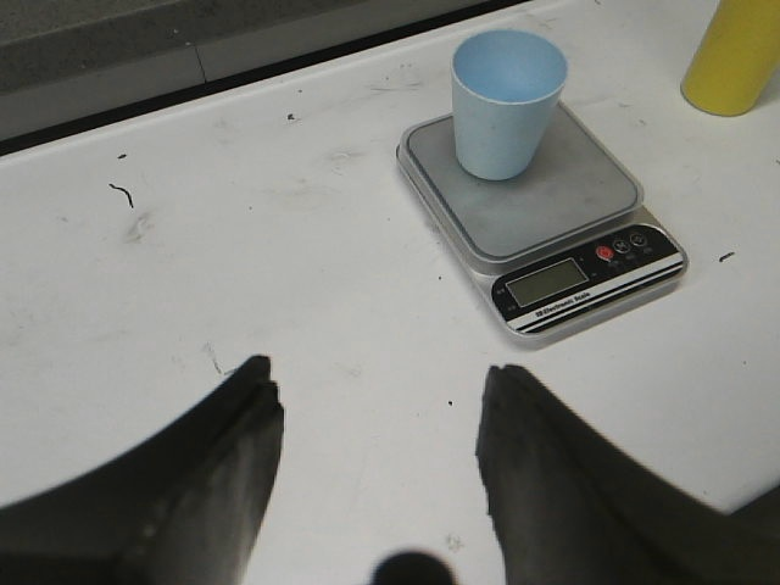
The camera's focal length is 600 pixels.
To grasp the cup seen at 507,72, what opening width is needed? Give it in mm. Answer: Close to 65 mm.
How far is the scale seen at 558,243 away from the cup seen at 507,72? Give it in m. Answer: My estimate is 0.126 m.
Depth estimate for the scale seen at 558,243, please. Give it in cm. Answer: 41.8 cm from the camera.
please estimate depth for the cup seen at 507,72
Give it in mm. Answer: Depth: 423 mm.
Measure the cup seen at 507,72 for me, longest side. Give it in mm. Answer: around 99 mm
